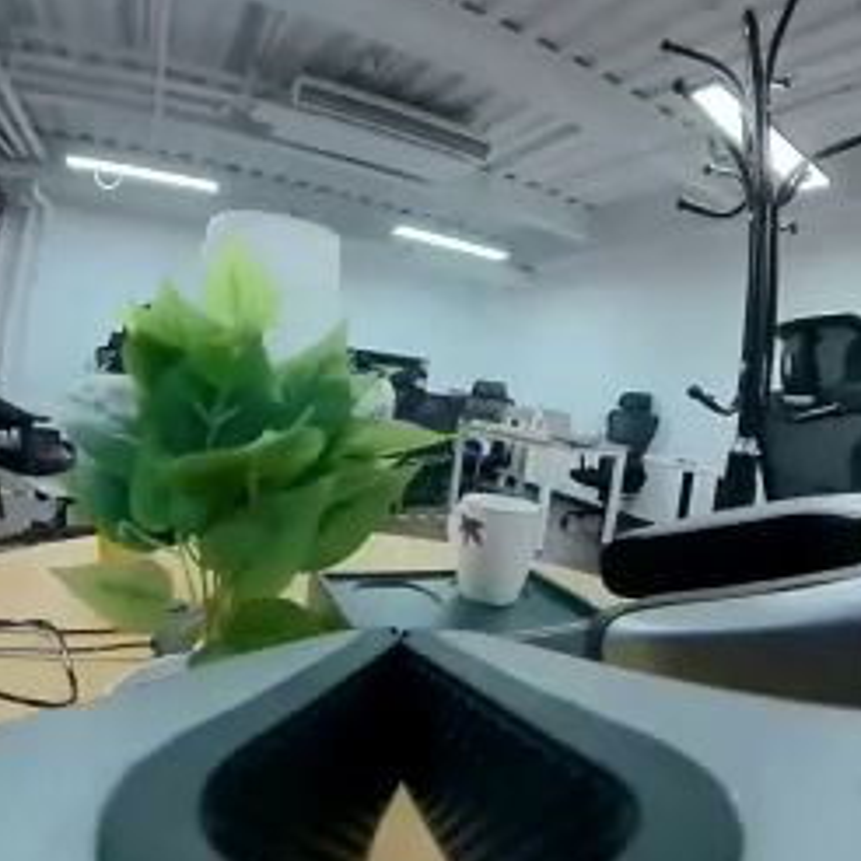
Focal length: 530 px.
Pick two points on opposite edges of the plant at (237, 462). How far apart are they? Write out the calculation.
Physical span ~ 12.4 cm
Opposite edges: (127, 348), (334, 562)
Span in the image = sqrt((334 - 127)**2 + (562 - 348)**2) = 298 px
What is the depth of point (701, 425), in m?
3.79
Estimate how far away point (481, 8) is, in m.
2.40
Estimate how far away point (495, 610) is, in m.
0.44
